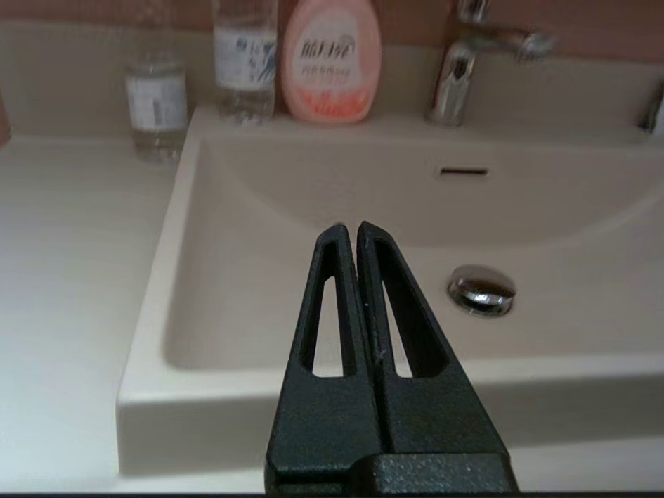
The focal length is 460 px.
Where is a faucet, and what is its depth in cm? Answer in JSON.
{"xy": [518, 41], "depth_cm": 40.5}
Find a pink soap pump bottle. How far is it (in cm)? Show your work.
Location: (331, 41)
Edge pixels: (282, 62), (380, 62)
Apparent span = 380 - 282 = 98 px
True span ≈ 10.6 cm
Distance = focal length · true span / apparent span = 460 · 10.6 / 98 = 49.8 cm
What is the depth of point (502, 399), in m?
0.22
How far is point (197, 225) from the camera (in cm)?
33.3
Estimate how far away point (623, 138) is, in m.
0.56
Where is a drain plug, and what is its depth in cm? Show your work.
Location: (481, 289)
Edge pixels: (449, 280), (512, 301)
Apparent span = √((512 - 449)² + (301 - 280)²) = 66 px
True span ≈ 6.3 cm
Distance = focal length · true span / apparent span = 460 · 6.3 / 66 = 43.9 cm
